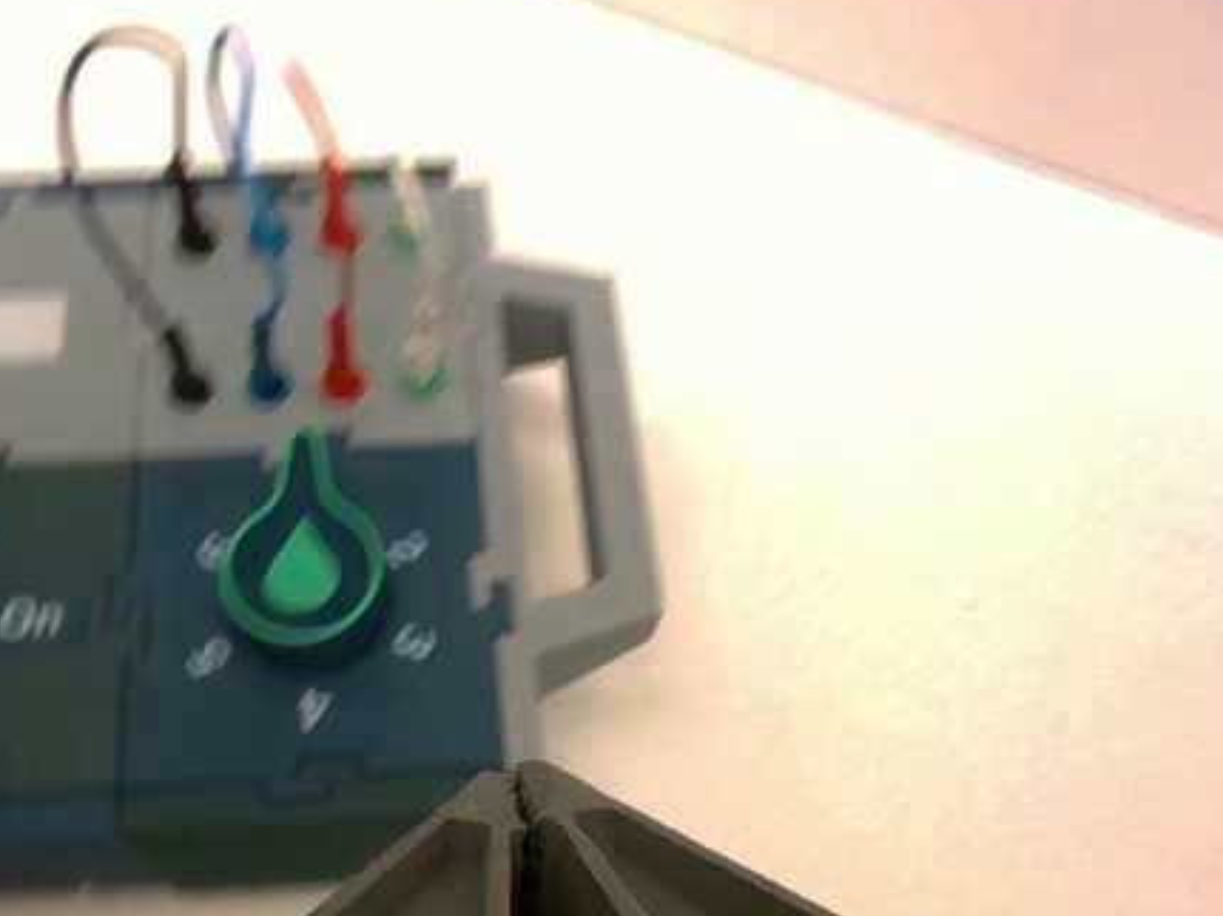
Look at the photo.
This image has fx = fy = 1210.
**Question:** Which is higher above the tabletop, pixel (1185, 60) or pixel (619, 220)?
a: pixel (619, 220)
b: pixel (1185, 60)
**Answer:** b: pixel (1185, 60)

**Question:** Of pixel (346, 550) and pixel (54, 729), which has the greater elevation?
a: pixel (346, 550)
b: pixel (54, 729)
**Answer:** a: pixel (346, 550)

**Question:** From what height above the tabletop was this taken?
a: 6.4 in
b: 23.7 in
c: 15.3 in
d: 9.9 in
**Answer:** c: 15.3 in

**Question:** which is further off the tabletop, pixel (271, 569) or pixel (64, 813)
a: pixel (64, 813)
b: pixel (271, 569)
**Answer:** b: pixel (271, 569)

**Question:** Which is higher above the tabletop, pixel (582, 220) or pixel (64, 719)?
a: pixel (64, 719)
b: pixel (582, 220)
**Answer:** a: pixel (64, 719)

